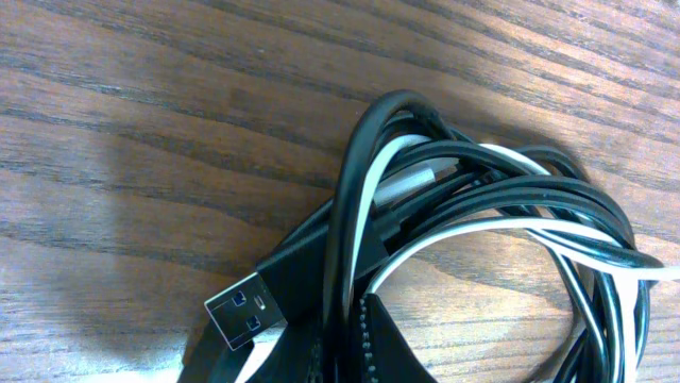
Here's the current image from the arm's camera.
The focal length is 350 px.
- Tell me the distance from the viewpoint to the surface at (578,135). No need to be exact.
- Roughly 11 centimetres from the viewpoint.
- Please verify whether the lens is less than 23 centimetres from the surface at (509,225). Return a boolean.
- True
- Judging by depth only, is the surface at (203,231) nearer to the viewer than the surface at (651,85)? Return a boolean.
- True
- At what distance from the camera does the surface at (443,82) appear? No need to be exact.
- I'd say 10 centimetres.
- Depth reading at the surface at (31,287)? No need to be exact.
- About 8 centimetres.
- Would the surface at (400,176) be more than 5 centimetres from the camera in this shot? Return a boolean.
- True
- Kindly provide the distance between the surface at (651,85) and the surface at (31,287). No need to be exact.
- Straight line: 19 centimetres.
